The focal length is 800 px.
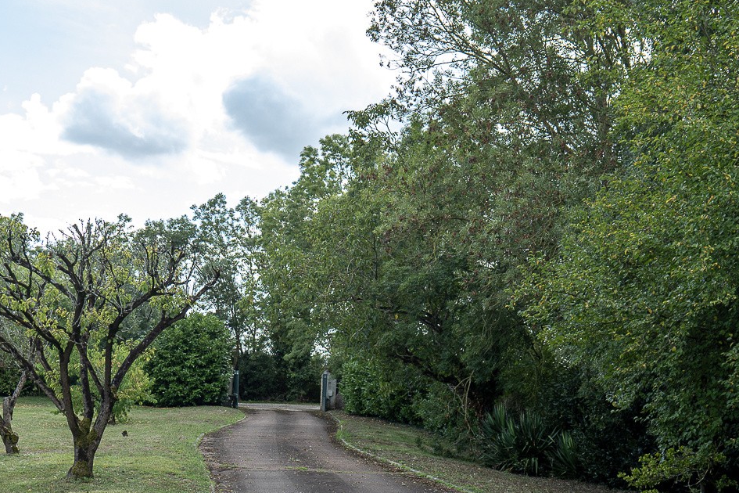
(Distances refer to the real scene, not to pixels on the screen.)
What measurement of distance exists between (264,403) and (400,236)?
3448 cm

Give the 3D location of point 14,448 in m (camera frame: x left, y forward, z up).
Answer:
(8.12, 17.63, -4.61)

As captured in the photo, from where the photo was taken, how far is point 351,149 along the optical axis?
2787cm

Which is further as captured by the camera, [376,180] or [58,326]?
[376,180]

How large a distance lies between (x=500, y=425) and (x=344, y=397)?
2130cm

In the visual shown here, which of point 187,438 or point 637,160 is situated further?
point 187,438

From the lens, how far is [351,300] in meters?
21.4

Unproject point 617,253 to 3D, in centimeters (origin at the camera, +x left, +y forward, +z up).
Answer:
(-309, 1016, -10)

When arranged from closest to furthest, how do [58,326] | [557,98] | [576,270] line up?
[576,270] < [58,326] < [557,98]

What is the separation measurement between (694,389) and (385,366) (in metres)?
14.9

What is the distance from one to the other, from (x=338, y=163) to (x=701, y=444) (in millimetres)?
25848

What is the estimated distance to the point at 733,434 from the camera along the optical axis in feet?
38.1

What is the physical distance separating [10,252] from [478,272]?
932cm

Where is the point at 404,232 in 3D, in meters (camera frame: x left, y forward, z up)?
(-0.81, 19.19, 0.30)

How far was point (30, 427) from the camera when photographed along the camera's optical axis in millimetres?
25734

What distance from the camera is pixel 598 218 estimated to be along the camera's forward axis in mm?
10931

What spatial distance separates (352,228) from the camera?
21.8 m

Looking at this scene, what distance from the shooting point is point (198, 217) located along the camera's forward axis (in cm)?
6607

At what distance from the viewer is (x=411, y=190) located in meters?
18.5

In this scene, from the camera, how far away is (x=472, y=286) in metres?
18.3

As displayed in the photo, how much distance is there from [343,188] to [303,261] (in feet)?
32.3

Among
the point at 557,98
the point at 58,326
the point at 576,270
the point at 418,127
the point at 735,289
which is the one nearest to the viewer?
the point at 735,289

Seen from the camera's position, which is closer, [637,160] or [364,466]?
[637,160]
